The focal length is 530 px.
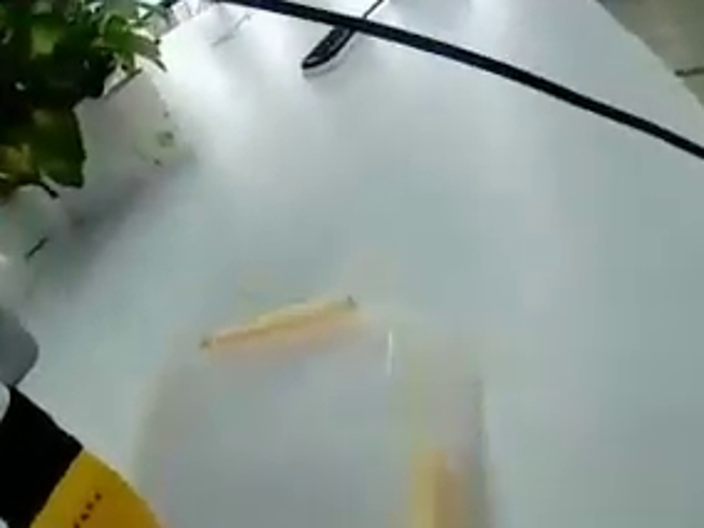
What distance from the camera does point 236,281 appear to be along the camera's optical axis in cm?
34.6

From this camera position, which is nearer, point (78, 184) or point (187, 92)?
point (78, 184)

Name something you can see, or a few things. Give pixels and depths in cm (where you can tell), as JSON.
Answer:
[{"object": "dark handset", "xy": [325, 53], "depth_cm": 56.5}, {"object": "clear plastic container", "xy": [318, 452]}, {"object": "white table", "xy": [665, 435], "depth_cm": 15.8}, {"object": "black cable", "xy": [563, 92]}, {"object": "potted plant", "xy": [33, 90], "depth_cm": 44.2}]

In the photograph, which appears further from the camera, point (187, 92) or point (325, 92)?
point (187, 92)

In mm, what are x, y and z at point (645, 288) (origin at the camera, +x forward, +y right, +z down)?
(203, 127, 8)

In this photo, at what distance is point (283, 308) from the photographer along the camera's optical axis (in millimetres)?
303

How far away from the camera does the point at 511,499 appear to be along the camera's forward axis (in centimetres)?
17.0

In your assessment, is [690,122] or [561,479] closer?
[561,479]

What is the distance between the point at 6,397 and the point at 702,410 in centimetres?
21.8

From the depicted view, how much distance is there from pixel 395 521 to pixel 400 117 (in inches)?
11.99

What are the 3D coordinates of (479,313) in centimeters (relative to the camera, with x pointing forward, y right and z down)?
(23.6, 5.9, 2.2)

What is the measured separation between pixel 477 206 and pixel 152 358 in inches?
9.01

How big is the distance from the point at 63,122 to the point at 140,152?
0.099m

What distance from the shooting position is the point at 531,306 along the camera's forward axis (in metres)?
0.226

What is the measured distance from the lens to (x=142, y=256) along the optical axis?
1.468 ft

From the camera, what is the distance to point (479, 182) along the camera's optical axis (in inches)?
11.92

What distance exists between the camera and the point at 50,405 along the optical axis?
359mm

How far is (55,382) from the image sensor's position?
379 millimetres
